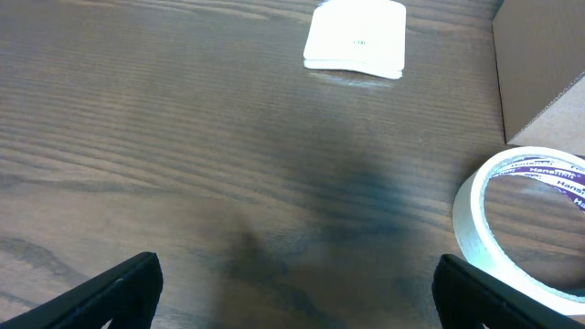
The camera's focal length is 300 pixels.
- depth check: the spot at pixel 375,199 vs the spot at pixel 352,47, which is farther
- The spot at pixel 352,47.
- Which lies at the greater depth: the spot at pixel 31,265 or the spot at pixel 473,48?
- The spot at pixel 473,48.
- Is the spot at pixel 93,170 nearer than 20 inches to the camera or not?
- Yes.
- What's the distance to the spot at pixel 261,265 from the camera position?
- Approximately 6.8 inches.
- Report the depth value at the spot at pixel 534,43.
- Approximately 7.6 inches.
